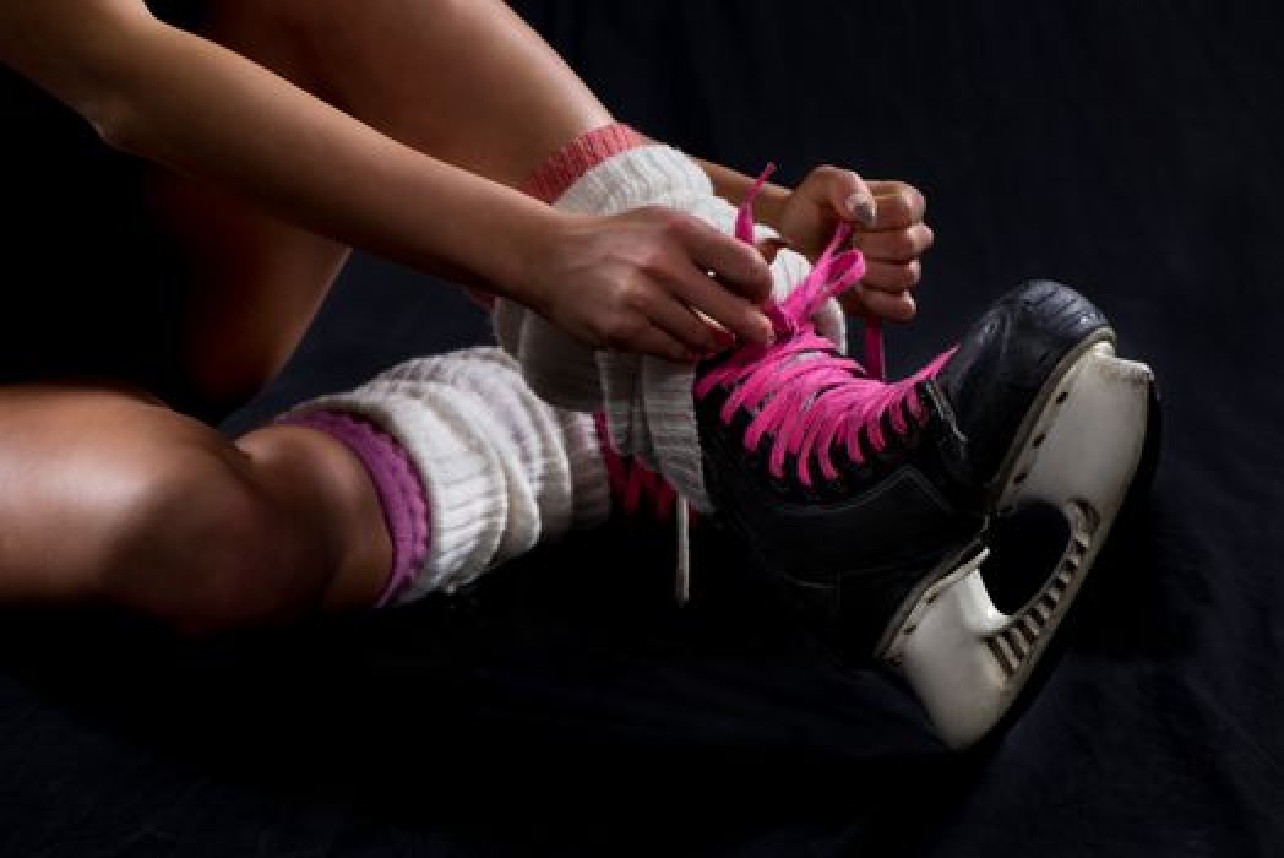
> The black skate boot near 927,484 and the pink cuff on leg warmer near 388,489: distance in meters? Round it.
approx 0.4 m
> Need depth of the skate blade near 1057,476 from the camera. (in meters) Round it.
Roughly 1.6 m from the viewpoint.
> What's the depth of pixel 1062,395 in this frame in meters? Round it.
Around 1.6 m.
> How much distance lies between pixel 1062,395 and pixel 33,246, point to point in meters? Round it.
Straight line: 0.7 m.
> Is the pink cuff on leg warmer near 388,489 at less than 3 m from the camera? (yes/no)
yes
